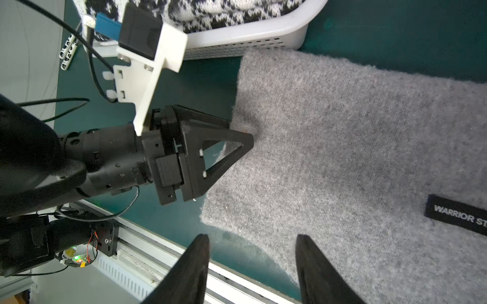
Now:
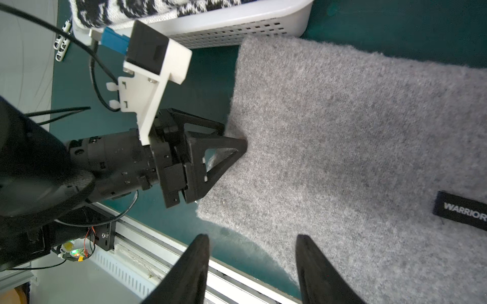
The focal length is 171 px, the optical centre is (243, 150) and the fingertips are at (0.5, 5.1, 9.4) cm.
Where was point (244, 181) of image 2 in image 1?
[246, 186]
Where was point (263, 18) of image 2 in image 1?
[264, 36]
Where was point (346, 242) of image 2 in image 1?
[344, 244]
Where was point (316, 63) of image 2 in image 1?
[313, 74]
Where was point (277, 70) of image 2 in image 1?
[277, 80]
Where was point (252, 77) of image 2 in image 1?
[253, 87]
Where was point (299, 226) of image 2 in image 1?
[299, 229]
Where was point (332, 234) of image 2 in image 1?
[331, 237]
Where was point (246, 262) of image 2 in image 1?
[248, 265]
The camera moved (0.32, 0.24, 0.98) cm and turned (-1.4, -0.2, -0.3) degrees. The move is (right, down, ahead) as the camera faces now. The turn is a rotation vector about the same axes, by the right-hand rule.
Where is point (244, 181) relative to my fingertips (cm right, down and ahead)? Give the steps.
In image 1: (246, 186)
Lens distortion: small
With the camera's turn undone = (246, 186) rotated by (1.4, 0.2, 0.3) degrees = (246, 182)
Disparity in x = 246 - 244 = 2 px, too small to triangulate
Depth by eye ~ 21.4 cm
Right of the camera ~ 0.1 cm
Down from the camera ~ 3.6 cm
From the fingertips = (right, down, depth) - fingertips = (0.1, 3.6, 21.4) - (0.5, 5.1, 9.4) = (-0.4, -1.5, 12.0) cm
Would closing now pinch that exact spot? no
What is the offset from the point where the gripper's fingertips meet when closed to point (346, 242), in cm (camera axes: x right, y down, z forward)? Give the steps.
In image 1: (344, 244)
Lens distortion: small
With the camera's turn undone = (344, 244) rotated by (1.4, 0.2, 0.3) degrees = (343, 239)
Disparity in x = 343 - 346 = -3 px, too small to triangulate
Depth by eye ~ 16.8 cm
Right of the camera ~ 10.1 cm
Down from the camera ~ 8.5 cm
From the fingertips = (right, down, depth) - fingertips = (10.1, 8.5, 16.8) - (0.5, 5.1, 9.4) = (9.6, 3.4, 7.4) cm
Would closing now pinch that exact spot? no
